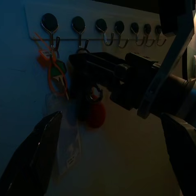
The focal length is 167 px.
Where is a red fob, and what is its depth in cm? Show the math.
Location: (96, 115)
Endpoints: (93, 127), (101, 102)
Size in the image = sqrt((101 - 93)^2 + (127 - 102)^2) = 26 px
Physical size ≈ 3.5 cm
Distance from the camera = focal length * physical size / size in the image = 167 * 3.5 / 26 = 22.5 cm
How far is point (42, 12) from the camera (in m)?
0.159
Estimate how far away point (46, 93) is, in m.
0.174
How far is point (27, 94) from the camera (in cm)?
16.1
